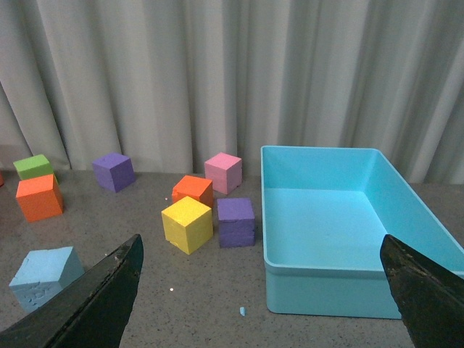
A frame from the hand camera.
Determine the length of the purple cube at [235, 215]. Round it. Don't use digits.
Three inches.
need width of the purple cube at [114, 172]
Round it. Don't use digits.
Three inches.
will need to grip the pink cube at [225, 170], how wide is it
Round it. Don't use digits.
Three inches.
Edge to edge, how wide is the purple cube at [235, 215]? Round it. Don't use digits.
Two inches.
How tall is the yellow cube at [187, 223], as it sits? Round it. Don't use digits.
Three inches.
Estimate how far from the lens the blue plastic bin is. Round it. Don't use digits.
Twenty-two inches.
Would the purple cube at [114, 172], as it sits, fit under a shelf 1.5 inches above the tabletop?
No.
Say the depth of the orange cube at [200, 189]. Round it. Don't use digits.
Twenty-one inches.
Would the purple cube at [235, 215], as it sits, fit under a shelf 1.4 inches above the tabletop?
No.
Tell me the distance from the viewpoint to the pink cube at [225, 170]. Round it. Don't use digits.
Twenty-four inches.
